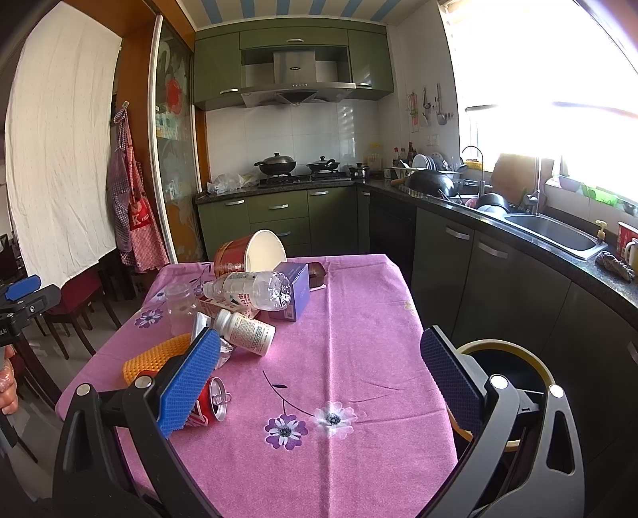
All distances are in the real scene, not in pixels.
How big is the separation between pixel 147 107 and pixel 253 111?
1219 mm

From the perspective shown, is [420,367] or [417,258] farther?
[417,258]

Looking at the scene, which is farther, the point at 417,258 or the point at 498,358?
the point at 417,258

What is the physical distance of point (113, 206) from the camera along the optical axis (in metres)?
1.103

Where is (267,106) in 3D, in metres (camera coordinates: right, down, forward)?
(-0.466, -1.480, 1.943)

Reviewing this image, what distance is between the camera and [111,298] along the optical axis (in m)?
1.834

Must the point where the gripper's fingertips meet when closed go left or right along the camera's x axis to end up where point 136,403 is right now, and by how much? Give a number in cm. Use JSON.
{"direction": "left", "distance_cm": 5.5}

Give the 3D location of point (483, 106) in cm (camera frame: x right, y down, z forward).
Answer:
(102.5, -95.8, 101.2)

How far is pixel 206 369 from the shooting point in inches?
3.58

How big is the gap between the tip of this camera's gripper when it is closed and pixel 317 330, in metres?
0.227

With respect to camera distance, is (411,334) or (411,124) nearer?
(411,334)

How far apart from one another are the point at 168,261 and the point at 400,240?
4.428ft

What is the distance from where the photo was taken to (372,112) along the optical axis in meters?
2.125

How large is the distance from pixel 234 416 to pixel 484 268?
81.9 centimetres

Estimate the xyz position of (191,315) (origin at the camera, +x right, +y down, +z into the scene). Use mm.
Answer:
(-219, 92, 384)

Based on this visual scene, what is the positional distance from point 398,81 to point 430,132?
64.3cm

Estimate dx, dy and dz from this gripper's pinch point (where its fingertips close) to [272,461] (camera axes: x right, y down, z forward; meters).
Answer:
(-0.041, 0.142, 0.036)

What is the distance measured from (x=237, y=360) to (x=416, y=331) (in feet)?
0.820

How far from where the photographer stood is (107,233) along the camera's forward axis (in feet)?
3.582

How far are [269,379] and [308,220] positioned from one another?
1690mm

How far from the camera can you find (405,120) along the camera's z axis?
5.851ft

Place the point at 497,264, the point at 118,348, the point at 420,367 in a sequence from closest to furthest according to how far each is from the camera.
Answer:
1. the point at 420,367
2. the point at 118,348
3. the point at 497,264

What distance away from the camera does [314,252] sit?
1997 millimetres

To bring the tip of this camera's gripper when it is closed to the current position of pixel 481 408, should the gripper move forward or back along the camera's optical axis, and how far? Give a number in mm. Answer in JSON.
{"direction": "back", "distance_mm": 76}

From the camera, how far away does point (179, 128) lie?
1.394m

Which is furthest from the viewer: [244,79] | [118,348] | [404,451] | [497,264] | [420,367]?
[244,79]

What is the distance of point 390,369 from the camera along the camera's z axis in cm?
26.3
